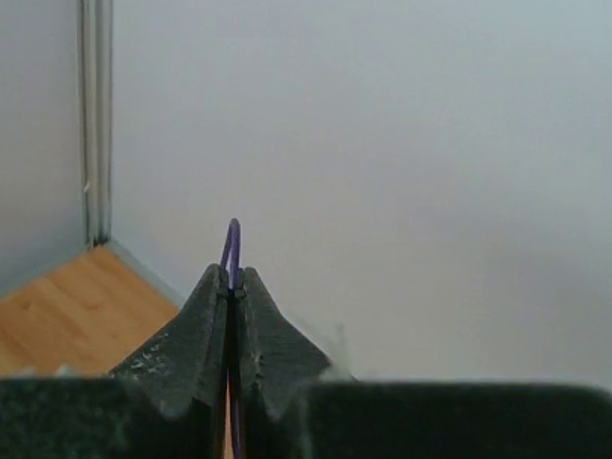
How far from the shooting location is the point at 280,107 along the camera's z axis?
0.594 meters

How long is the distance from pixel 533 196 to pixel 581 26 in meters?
0.132

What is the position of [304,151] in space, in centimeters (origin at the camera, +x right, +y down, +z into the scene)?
(-0.3, -8.0, 60.0)

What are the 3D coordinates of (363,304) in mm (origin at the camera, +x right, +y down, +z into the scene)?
(59, 80, 640)

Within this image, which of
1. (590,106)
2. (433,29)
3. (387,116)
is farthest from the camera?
(387,116)

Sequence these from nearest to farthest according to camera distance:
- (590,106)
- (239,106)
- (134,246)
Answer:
1. (590,106)
2. (239,106)
3. (134,246)

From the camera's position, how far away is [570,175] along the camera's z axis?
17.94 inches

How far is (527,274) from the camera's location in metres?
0.512

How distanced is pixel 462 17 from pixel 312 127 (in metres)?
0.182

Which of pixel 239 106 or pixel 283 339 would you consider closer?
pixel 283 339

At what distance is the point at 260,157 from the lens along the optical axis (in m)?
0.641

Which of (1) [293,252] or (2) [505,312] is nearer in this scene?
(2) [505,312]

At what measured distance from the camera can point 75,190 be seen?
84.0 centimetres

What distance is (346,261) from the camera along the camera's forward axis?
2.064 feet

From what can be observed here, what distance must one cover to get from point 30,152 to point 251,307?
2.387ft

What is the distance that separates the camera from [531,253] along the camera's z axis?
502 millimetres

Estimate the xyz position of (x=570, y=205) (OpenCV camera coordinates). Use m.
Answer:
(0.198, -0.019, 0.466)

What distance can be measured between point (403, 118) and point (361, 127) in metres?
0.045

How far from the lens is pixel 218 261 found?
0.769 m

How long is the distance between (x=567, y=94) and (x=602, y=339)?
0.658 feet

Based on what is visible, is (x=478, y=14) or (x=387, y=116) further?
(x=387, y=116)

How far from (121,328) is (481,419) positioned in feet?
2.585

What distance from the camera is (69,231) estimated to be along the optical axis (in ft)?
2.855
